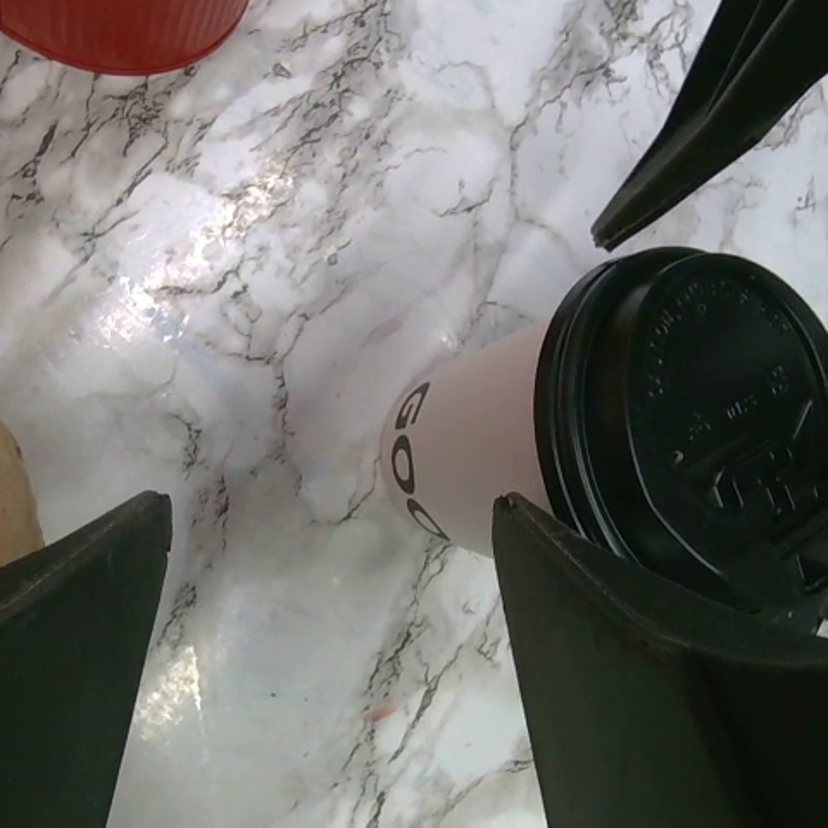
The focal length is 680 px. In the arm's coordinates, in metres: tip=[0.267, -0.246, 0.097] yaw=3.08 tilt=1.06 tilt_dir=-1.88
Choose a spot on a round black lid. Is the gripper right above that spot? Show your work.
Round black lid: pixel (708, 444)
Where the gripper would land: (240, 508)
Gap right in the image ~ 0.069 m
Gap up in the image ~ 0.012 m
Image right, in the arm's axes = (cos(yaw), sin(yaw)) = (cos(3.08), sin(3.08)) = (-0.998, 0.062)
Image up, in the arm's axes = (-sin(yaw), cos(yaw)) = (-0.062, -0.998)
Move = gap right * image right + gap up * image up = 0.069 * (-0.998, 0.062) + 0.012 * (-0.062, -0.998) = (-0.070, -0.008) m
Target = tip + move = (0.267, -0.246) + (-0.070, -0.008) = (0.197, -0.254) m
Length of the move = sqrt((-0.070)**2 + (-0.008)**2) = 0.070 m
Lined up (within 0.02 m)? 0.070 >= 0.02, so no
